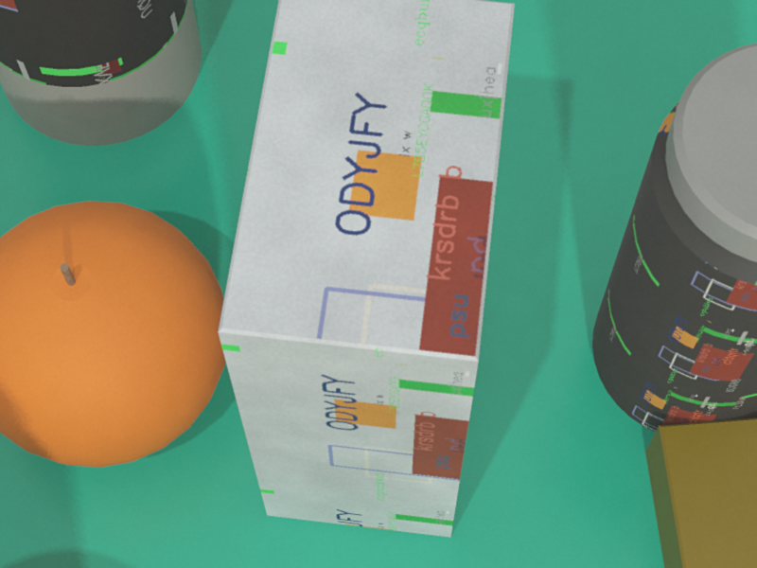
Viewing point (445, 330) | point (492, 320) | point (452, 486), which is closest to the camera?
point (445, 330)

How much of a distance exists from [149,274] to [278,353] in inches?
4.02

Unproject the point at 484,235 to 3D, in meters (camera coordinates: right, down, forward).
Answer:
(0.025, -0.012, 0.346)

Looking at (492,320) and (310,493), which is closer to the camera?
(310,493)

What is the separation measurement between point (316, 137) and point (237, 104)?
0.631 ft

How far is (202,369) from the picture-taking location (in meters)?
0.44

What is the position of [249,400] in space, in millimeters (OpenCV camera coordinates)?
(-33, 30, 377)

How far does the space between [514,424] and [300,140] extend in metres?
0.17

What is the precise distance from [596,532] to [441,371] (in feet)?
0.51

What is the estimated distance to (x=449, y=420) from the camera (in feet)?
1.22

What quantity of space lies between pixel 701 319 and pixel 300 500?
13.9 cm

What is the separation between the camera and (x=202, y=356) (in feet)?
1.45

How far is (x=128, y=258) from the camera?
1.423 feet

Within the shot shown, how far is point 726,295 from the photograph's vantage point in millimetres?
383

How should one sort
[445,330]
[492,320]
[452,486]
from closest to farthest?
[445,330], [452,486], [492,320]

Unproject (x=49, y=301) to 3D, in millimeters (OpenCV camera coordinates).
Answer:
(-96, 5, 426)

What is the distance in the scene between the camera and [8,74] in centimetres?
50.8

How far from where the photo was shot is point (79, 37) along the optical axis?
47.4 cm

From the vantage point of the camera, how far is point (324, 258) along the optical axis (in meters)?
0.34

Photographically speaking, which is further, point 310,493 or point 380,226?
point 310,493

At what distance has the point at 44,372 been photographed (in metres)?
0.42

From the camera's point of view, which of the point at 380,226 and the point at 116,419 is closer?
the point at 380,226

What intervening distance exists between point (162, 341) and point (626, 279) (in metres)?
0.14
